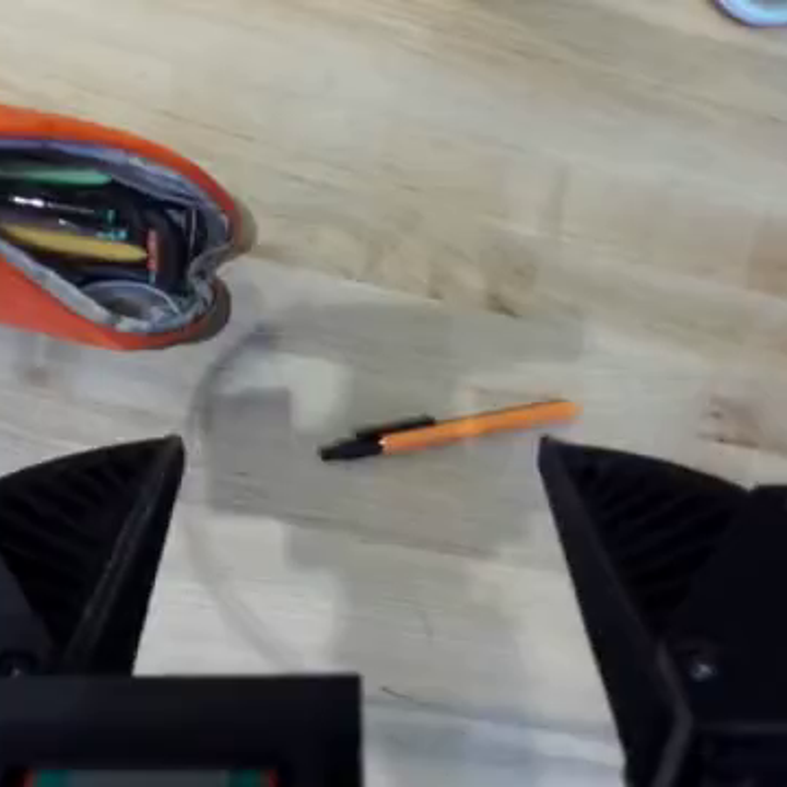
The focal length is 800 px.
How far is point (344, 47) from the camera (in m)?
0.431
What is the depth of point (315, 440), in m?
0.434
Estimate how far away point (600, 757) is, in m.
0.455
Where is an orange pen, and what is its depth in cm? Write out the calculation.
Position in the image: (453, 429)
Edge pixels: (321, 450), (577, 407)
Size in pixels = sqrt((577 - 321)^2 + (450 - 407)^2) = 260 px
Actual size ≈ 14.5 cm
Depth = focal length * actual size / size in pixels = 800 * 14.5 / 260 = 44.6 cm
